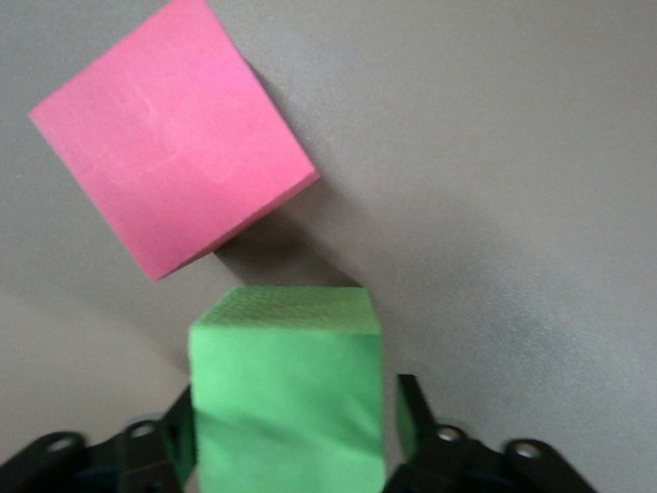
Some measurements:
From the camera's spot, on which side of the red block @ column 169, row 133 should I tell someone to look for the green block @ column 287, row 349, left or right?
Right.
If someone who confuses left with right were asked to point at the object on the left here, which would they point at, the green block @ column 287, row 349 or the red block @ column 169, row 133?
The green block.
